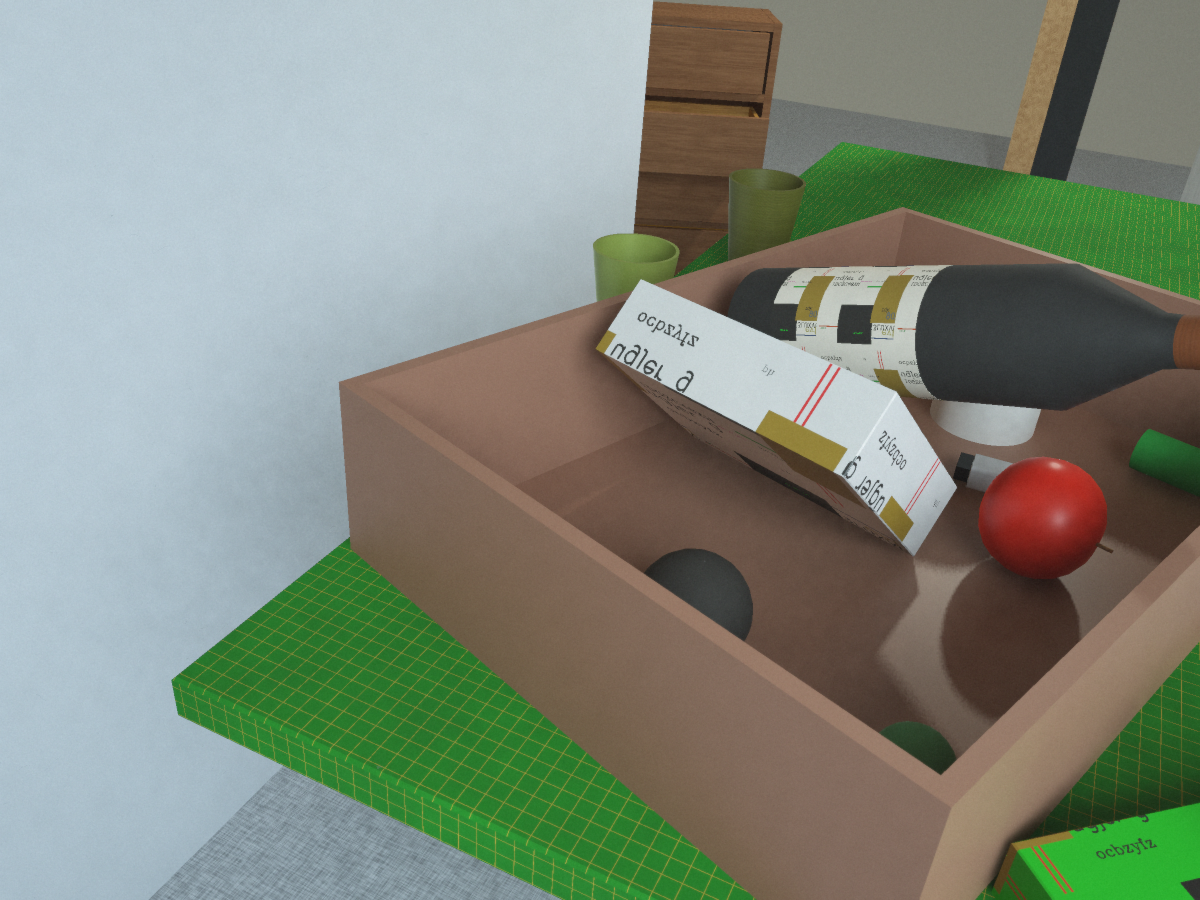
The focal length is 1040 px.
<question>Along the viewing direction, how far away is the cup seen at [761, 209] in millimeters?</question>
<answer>1055</answer>
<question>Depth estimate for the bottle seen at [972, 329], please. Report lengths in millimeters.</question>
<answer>621</answer>
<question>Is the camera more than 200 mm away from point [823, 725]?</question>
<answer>yep</answer>
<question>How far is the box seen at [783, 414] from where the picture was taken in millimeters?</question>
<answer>597</answer>
